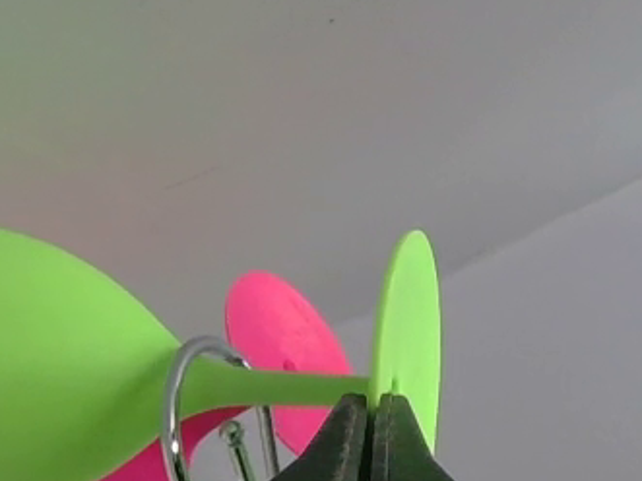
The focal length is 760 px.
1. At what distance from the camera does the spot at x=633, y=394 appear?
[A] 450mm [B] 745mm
[B]
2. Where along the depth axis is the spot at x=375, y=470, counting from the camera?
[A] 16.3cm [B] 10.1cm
[B]
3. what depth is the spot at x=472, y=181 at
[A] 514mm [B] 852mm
[A]
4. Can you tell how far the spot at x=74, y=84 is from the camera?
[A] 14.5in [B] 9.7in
[B]
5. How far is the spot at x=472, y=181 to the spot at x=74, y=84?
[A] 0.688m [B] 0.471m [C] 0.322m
[C]
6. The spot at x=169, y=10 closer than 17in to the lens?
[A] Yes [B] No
[A]
